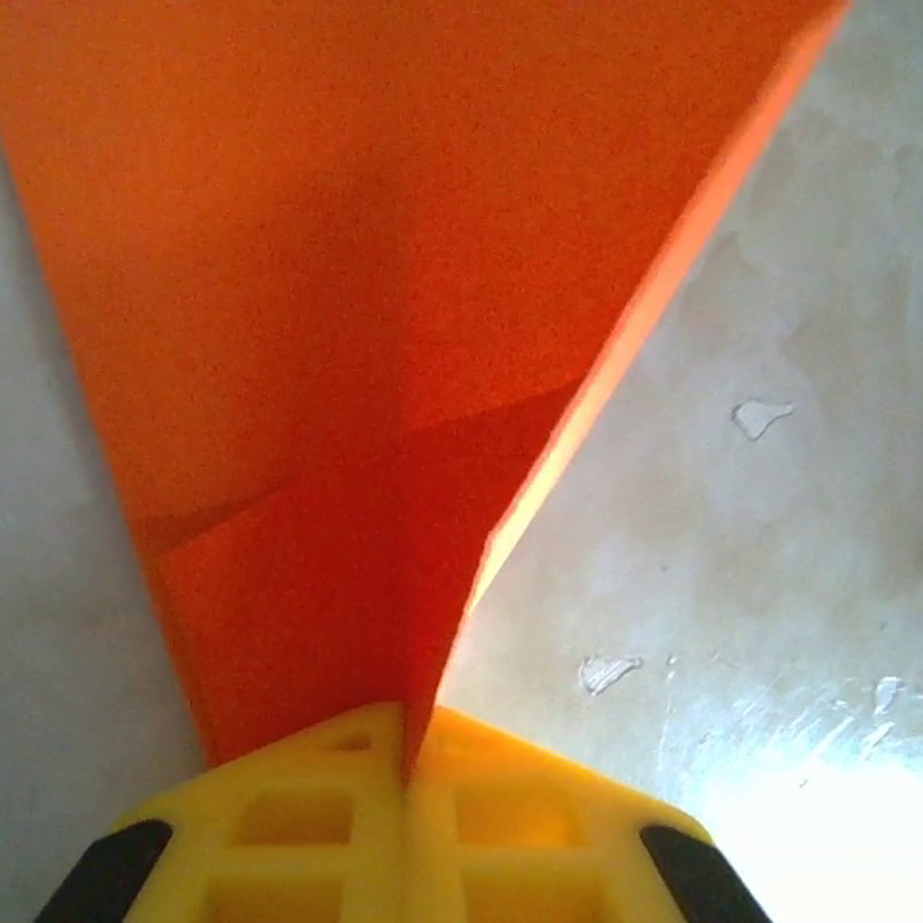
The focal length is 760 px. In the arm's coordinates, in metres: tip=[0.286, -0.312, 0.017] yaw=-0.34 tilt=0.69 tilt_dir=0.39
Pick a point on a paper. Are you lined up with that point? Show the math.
Paper: pixel (337, 327)
Where the gripper would land, going straight down: (392, 735)
Offset right in the image ≈ -0.011 m
Offset up in the image ≈ 0.050 m
Image right, in the arm's axes = (cos(yaw), sin(yaw)) = (cos(-0.34), sin(-0.34)) = (0.943, -0.333)
Image up, in the arm's axes = (-sin(yaw), cos(yaw)) = (0.333, 0.943)
Move = offset right * image right + offset up * image up = -0.011 * (0.943, -0.333) + 0.050 * (0.333, 0.943) = (0.006, 0.051) m
Target = tip + move = (0.286, -0.312) + (0.006, 0.051) = (0.292, -0.261) m
Length of the move = sqrt(0.006^2 + 0.051^2) = 0.051 m
Lined up (within 0.02 m)? 0.051 >= 0.02, so no
